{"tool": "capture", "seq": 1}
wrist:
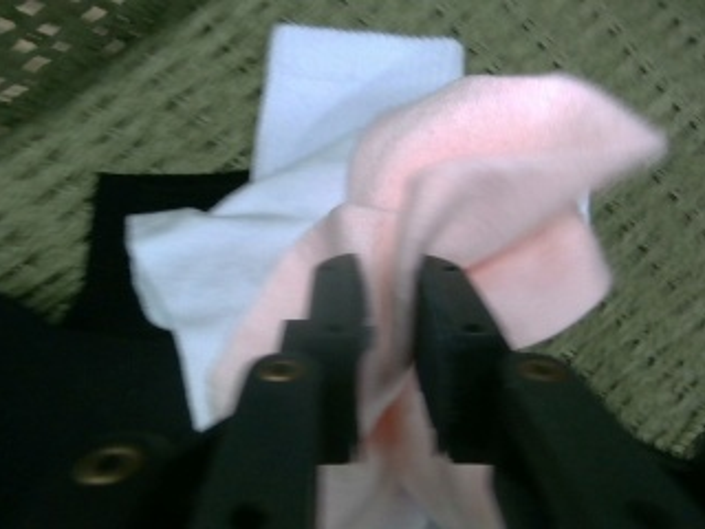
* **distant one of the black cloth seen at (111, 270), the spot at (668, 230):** the spot at (668, 230)
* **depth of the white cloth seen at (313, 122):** 16.8 cm
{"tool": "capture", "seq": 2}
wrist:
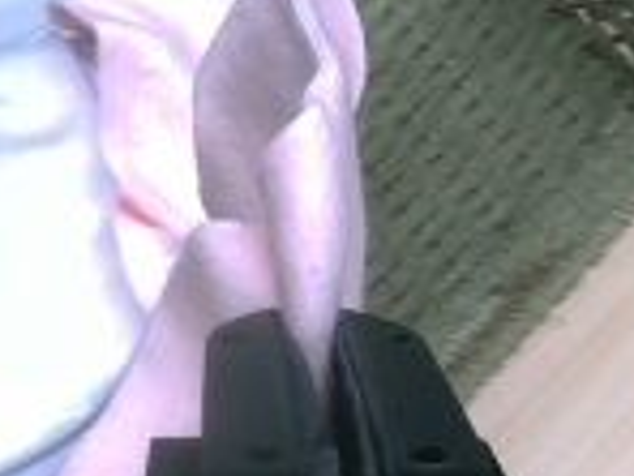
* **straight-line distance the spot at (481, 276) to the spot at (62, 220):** 14.6 cm
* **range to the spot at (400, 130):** 35.7 cm
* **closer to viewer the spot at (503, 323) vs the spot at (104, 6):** the spot at (503, 323)
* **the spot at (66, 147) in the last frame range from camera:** 28.6 cm
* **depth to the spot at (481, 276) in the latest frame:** 33.3 cm
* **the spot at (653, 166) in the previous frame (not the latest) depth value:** 18.9 cm
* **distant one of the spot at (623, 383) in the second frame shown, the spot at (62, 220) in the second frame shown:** the spot at (623, 383) in the second frame shown
